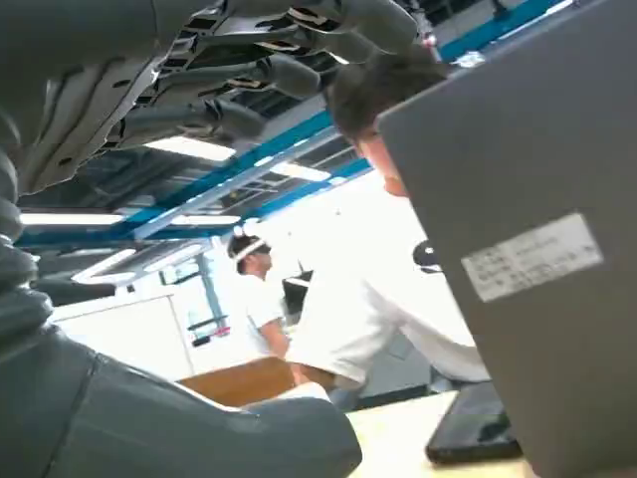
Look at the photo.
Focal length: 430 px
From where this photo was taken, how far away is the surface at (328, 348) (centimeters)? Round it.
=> Approx. 72 cm.
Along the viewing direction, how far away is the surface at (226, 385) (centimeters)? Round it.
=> Approx. 25 cm.
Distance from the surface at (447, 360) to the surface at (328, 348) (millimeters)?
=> Approx. 199 mm.
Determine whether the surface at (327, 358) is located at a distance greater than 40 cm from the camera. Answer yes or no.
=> Yes.
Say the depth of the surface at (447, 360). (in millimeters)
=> Approx. 708 mm.
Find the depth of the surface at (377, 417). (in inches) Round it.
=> Approx. 20 in.
